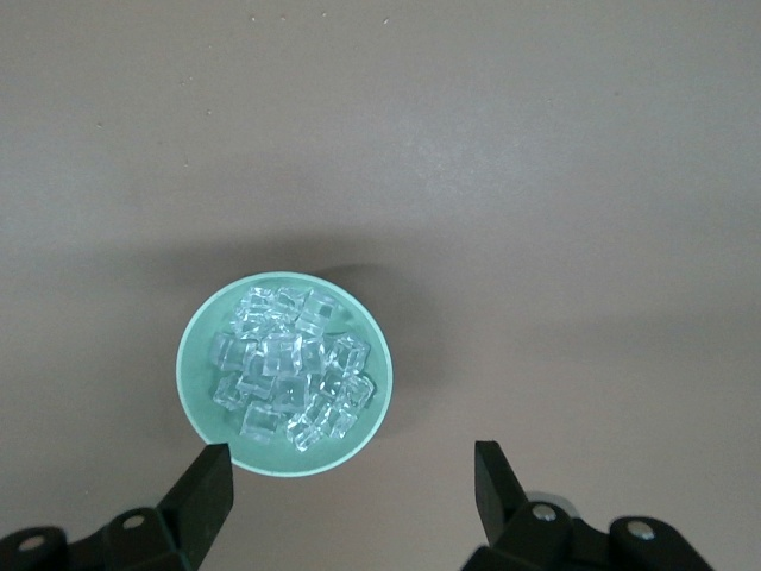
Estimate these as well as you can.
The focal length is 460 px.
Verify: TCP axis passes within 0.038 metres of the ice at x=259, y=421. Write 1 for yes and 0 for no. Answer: 0
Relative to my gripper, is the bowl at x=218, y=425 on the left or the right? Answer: left
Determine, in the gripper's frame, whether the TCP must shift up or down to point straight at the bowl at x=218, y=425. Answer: down
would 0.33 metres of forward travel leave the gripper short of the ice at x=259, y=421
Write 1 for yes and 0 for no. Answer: 0
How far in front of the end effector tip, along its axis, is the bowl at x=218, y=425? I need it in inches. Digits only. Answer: 5.6
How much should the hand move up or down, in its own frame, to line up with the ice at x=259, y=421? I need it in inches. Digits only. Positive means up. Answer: -2.0
